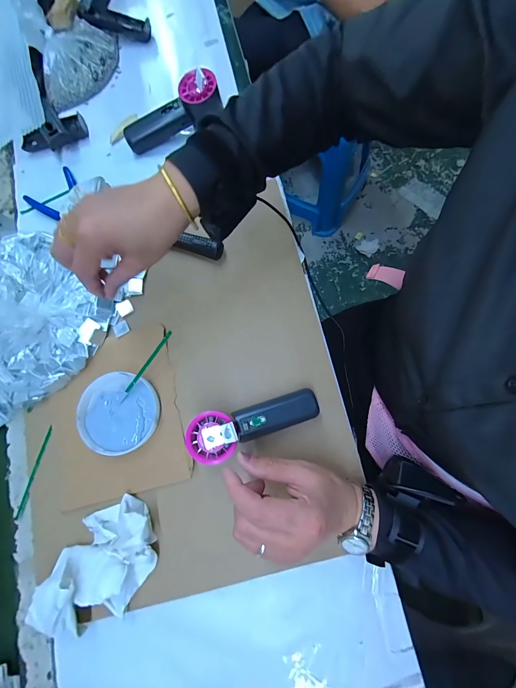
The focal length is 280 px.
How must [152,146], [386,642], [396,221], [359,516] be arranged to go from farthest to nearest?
1. [396,221]
2. [152,146]
3. [386,642]
4. [359,516]

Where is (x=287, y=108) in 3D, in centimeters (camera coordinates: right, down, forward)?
(2.6, -21.1, 25.3)

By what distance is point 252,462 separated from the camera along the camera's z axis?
0.26 meters

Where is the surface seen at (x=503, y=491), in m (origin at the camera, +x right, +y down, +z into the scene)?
(0.173, 0.104, 0.199)

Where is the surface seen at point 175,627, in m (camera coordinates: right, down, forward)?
(-0.097, 0.333, 0.332)

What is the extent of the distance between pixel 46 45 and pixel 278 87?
0.52 m

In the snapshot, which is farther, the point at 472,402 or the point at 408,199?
the point at 408,199

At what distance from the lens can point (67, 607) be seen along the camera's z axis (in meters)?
0.30

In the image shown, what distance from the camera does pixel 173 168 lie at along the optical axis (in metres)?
0.26

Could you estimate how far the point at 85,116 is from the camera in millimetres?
460

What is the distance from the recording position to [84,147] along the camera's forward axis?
45.7 centimetres

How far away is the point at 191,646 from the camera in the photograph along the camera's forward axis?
1.070 ft

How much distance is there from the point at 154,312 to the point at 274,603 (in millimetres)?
388

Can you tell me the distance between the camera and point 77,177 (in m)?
0.45

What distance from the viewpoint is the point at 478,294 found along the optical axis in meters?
0.20

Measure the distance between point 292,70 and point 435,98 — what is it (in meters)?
0.13

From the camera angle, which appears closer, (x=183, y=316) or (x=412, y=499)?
(x=412, y=499)

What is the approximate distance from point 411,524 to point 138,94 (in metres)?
0.72

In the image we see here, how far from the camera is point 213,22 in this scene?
0.50 m

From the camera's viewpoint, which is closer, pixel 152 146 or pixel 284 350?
pixel 284 350

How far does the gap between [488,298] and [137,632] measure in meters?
0.49

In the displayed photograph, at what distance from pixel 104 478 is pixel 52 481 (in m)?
0.07

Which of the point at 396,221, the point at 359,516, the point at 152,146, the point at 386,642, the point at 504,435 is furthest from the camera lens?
the point at 396,221
